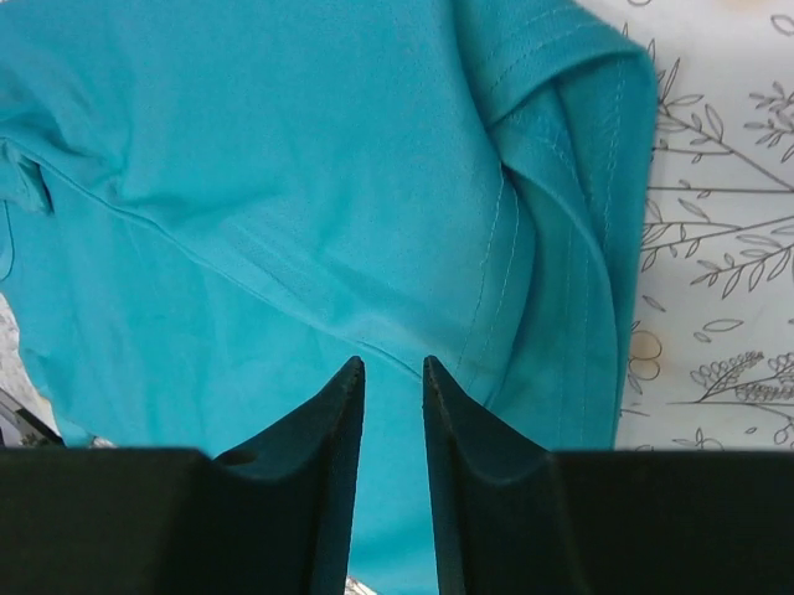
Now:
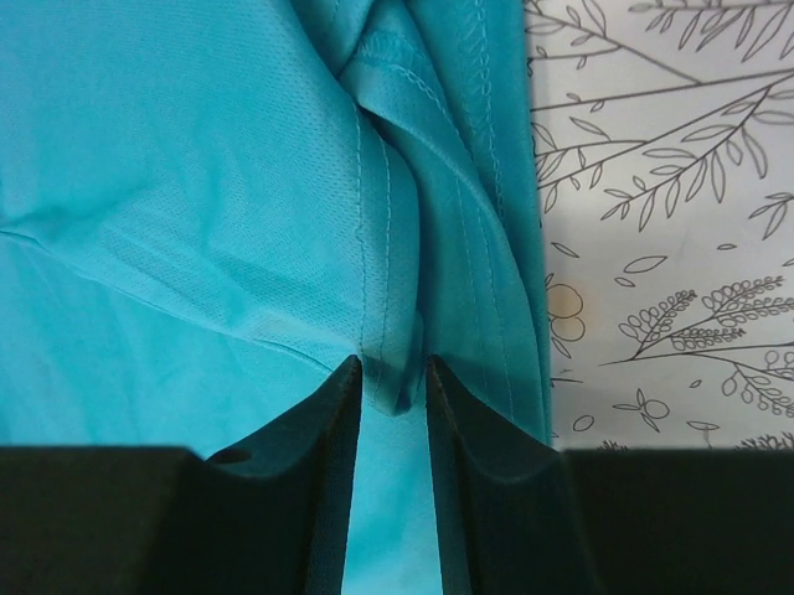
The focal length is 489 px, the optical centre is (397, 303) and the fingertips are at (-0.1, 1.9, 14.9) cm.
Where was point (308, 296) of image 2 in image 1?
[417, 310]
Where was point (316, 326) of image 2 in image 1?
[420, 337]
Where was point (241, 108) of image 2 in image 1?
[393, 147]
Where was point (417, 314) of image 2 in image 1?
[514, 339]
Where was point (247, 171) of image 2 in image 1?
[381, 198]
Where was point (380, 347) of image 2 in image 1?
[478, 363]
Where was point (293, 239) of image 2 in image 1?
[412, 260]
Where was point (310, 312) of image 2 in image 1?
[417, 324]
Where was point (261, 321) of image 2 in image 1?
[365, 325]
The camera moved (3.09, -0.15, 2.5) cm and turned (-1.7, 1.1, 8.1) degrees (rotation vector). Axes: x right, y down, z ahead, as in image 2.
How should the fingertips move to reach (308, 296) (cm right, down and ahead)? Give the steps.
Match in image 1: (417, 310)
Lens distortion: small
Corrected for the turn = (417, 310) rotated by (1.7, -1.1, -8.1) degrees = (407, 293)
Shift in x = 407 − 308 = 99 px
Pixels from centre = 407 − 397 = 10 px
Depth = (focal length × move right − pixels from centre × move ahead) ÷ shift = (489 × 3.09 − 10 × 2.5) ÷ 99 = (1511.01 − 25) ÷ 99 = 1486.01 ÷ 99 = 15.0 cm
Right of the camera = (x − centre x) × depth ÷ focal length = (308 − 397) × 15.0 ÷ 489 = -2.7 cm
Down from the camera = (y − centre y) × depth ÷ focal length = (296 − 303) × 15.0 ÷ 489 = -0.2 cm
Offset = (right, down, depth) − fingertips = (-2.7, -0.2, 15.0) − (-0.1, 1.9, 14.9) = (-2.6, -2.1, 0.1) cm
Would the fingertips close on that exact spot? no
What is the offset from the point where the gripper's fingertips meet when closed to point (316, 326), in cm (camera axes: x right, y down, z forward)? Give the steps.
Match in image 1: (420, 337)
Lens distortion: small
Corrected for the turn = (420, 337) rotated by (1.7, -1.1, -8.1) degrees = (414, 320)
Shift in x = 414 − 316 = 98 px
Pixels from centre = 414 − 397 = 17 px
Depth = (focal length × move right − pixels from centre × move ahead) ÷ shift = (489 × 3.09 − 17 × 2.5) ÷ 98 = (1511.01 − 42.5) ÷ 98 = 1468.51 ÷ 98 = 15.0 cm
Right of the camera = (x − centre x) × depth ÷ focal length = (316 − 397) × 15.0 ÷ 489 = -2.5 cm
Down from the camera = (y − centre y) × depth ÷ focal length = (326 − 303) × 15.0 ÷ 489 = 0.7 cm
Offset = (right, down, depth) − fingertips = (-2.5, 0.7, 15.0) − (-0.1, 1.9, 14.9) = (-2.4, -1.2, 0.1) cm
Would the fingertips close on that exact spot? maybe
